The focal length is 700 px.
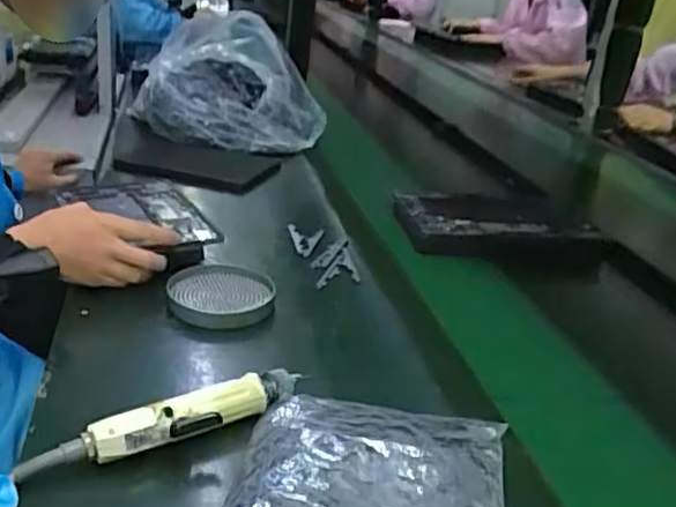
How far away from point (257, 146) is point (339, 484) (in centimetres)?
87.6

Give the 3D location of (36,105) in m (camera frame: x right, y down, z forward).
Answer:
(-0.727, -0.359, 1.633)

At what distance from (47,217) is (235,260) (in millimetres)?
220

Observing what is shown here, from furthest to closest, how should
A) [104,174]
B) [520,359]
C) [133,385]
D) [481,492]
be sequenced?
[104,174], [520,359], [133,385], [481,492]

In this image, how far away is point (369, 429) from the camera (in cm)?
53.1

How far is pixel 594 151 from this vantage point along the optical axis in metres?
1.69

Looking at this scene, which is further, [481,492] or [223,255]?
[223,255]

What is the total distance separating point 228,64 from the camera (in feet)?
4.67

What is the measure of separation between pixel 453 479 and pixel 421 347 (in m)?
0.21

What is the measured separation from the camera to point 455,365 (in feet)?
2.18

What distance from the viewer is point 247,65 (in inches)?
53.23

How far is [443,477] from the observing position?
48.7 cm

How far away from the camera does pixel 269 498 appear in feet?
1.48

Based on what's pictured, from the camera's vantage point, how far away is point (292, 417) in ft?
1.77

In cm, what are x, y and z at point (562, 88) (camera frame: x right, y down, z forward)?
(68.7, -51.0, 238.3)

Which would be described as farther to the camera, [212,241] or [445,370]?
[212,241]

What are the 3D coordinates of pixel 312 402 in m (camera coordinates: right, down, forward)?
(-0.021, 0.121, 0.562)

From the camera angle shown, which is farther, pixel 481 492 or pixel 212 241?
pixel 212 241

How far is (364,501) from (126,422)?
183 millimetres

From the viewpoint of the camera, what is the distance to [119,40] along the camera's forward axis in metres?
2.02

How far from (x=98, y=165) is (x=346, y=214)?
453mm

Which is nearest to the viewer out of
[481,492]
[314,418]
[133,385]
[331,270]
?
[481,492]

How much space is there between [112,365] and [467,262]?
50.9cm
